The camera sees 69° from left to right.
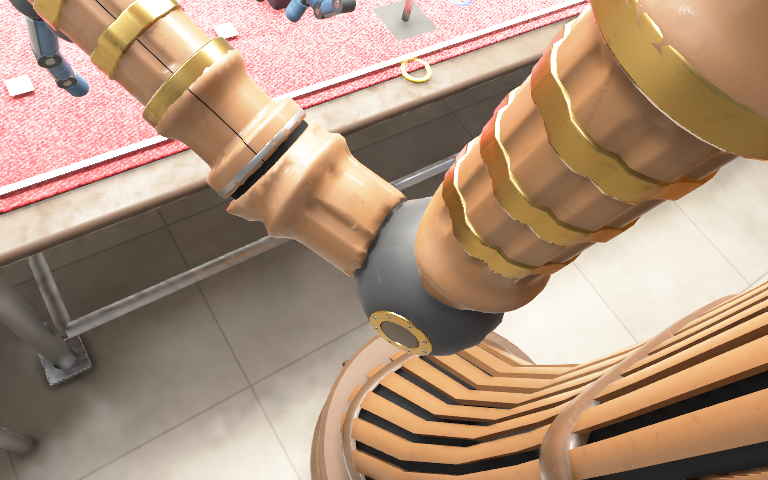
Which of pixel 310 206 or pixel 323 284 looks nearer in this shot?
pixel 310 206

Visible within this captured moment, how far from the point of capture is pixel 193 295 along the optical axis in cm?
157.2

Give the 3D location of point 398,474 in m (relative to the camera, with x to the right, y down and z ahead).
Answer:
(0.026, 0.423, 1.001)

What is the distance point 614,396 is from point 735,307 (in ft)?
0.45

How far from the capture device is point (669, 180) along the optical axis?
0.639ft

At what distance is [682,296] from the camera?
1890mm

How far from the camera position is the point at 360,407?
1194 mm

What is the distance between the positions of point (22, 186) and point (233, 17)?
19.72 inches

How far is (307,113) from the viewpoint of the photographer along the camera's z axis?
1.01 m

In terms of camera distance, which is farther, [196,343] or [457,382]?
[196,343]

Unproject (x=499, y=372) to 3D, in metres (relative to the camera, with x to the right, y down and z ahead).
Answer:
(0.233, 0.268, 1.122)

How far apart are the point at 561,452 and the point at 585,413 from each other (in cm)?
4.5

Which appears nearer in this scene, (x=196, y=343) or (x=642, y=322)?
(x=196, y=343)

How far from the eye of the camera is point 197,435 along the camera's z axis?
1402mm

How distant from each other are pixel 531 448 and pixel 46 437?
48.46 inches

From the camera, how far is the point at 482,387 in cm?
108.6

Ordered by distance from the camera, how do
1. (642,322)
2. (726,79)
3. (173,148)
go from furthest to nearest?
(642,322) → (173,148) → (726,79)

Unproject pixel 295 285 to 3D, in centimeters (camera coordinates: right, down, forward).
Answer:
(-26.2, 13.5, 164.5)

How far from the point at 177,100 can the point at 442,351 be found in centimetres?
22.4

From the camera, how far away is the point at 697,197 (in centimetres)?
212.5

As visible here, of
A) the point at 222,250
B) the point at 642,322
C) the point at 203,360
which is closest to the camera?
the point at 203,360

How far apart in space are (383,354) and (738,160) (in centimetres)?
184.0

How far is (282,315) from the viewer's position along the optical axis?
159.3cm
